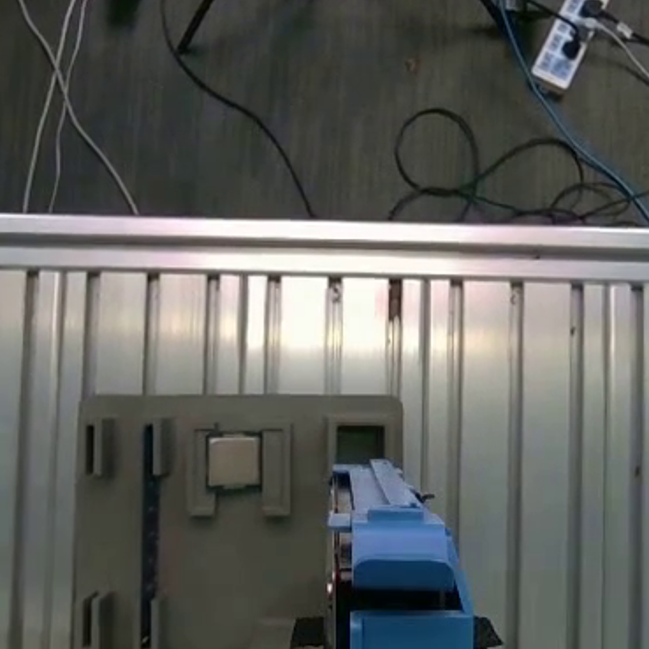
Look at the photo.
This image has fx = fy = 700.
Pick the farther one: the white power strip near (x=563, y=30) or the flat grey plastic fixture plate near (x=127, y=533).
The more distant is the white power strip.
What's the depth of the small square silver chip near (x=236, y=461) in this frame in centimetres?
That's 43.4 cm.
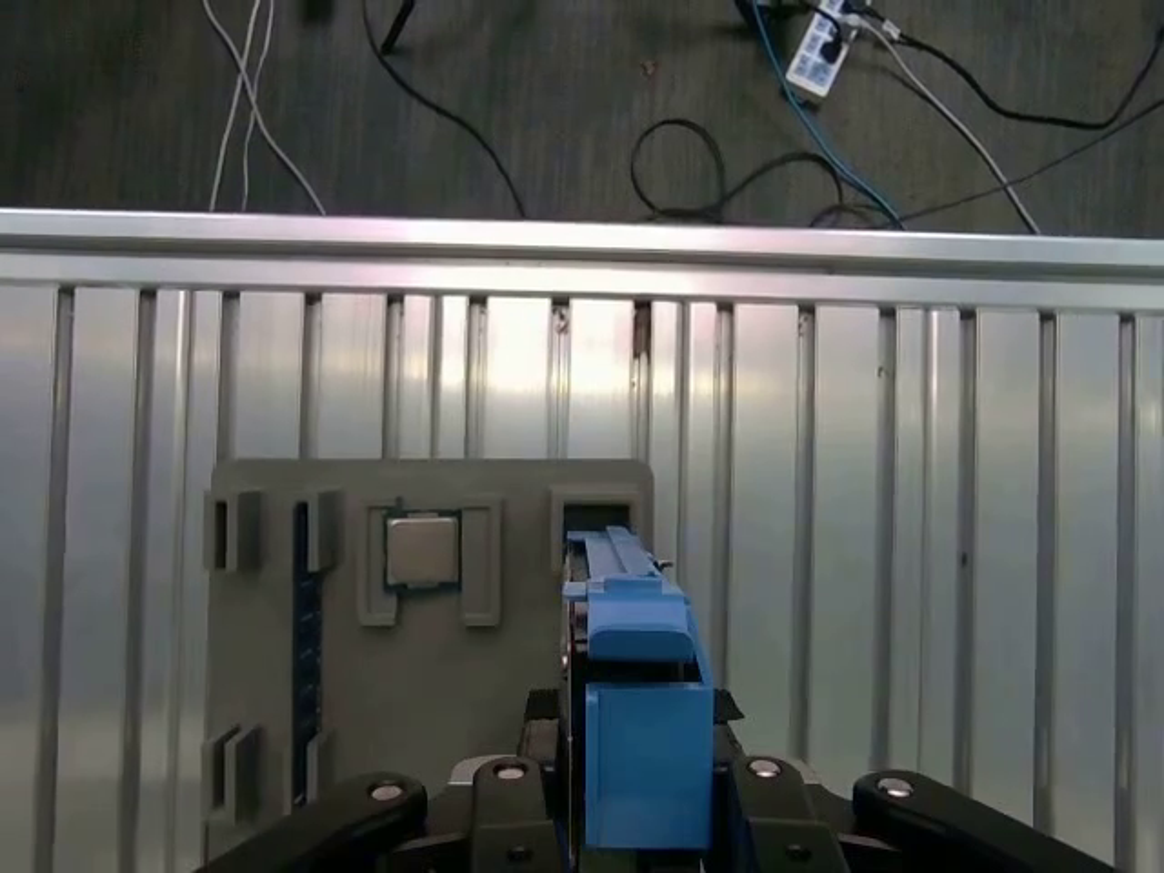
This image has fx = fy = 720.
What's the depth of the small square silver processor chip near (x=422, y=546) in this frame in centimetres?
That's 32.6 cm.
